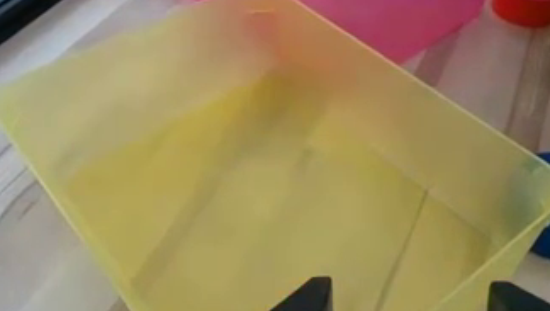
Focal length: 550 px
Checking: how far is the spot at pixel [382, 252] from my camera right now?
30.1 cm
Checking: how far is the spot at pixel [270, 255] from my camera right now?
30.8 cm
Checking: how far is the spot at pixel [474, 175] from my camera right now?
28.3 cm
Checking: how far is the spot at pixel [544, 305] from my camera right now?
8.5 cm
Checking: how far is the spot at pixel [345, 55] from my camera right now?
33.3 cm
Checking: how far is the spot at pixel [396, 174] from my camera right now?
33.8 cm
